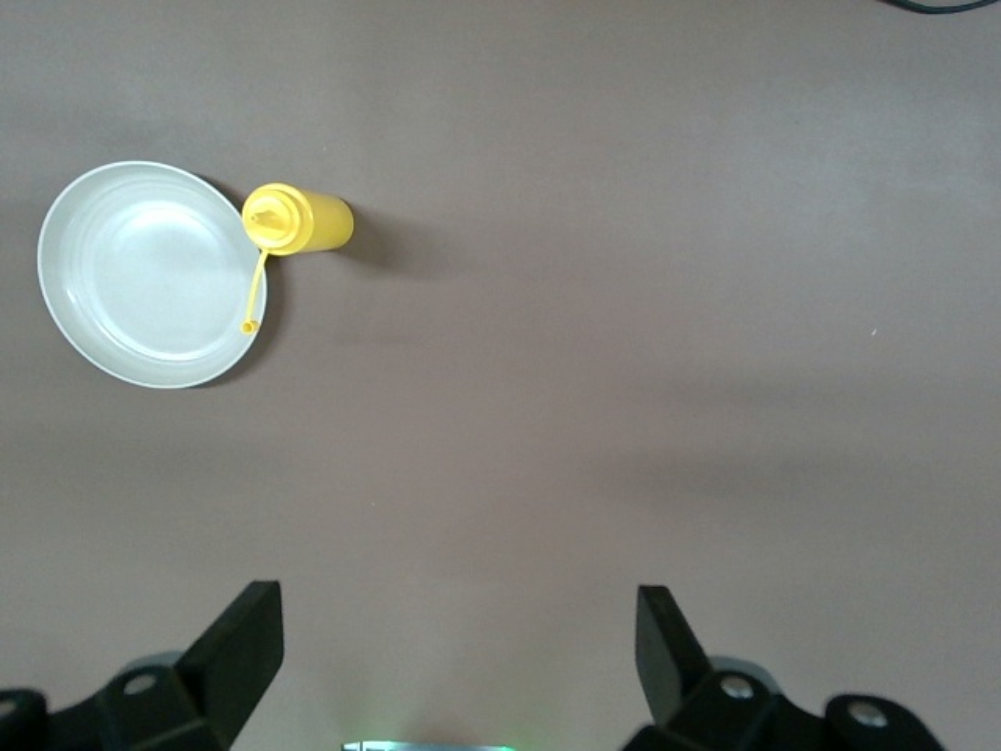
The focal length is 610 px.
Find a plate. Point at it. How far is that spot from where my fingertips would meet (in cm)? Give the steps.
Where the fingertips would meet: at (464, 598), depth: about 16.4 cm
Plate: at (147, 257), depth: about 54.3 cm
Ahead = object depth - fingertip depth = 54.3 - 16.4 = 37.9 cm
Right of the fingertips: about -31.2 cm
Down from the fingertips: about -16.9 cm
Total distance = sqrt(ahead^2 + right^2 + down^2) = sqrt(37.9^2 + (-31.2)^2 + (-16.9)^2) = 51.9 cm
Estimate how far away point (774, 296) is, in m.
0.56
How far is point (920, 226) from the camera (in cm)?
54.3
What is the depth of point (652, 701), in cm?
13.1
